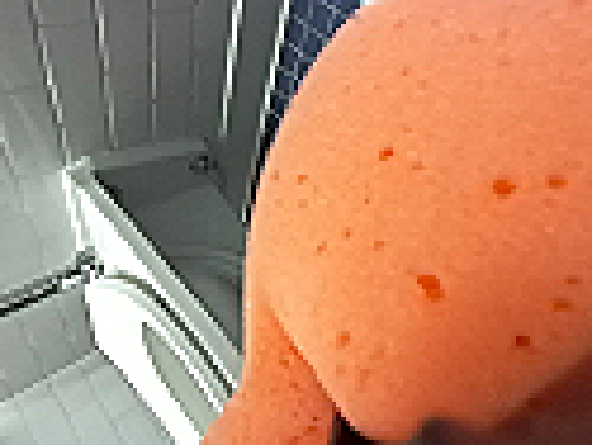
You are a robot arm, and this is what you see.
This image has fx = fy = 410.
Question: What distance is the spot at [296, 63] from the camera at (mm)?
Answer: Approx. 828 mm.

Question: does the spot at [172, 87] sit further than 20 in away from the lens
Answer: Yes.

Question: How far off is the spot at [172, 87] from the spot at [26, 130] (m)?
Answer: Approx. 0.249 m.

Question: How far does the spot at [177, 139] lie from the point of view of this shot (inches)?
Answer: Approx. 33.5 in.

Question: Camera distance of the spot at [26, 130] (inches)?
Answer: Approx. 25.0 in.

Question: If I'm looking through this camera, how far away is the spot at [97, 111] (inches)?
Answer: Approx. 27.3 in.

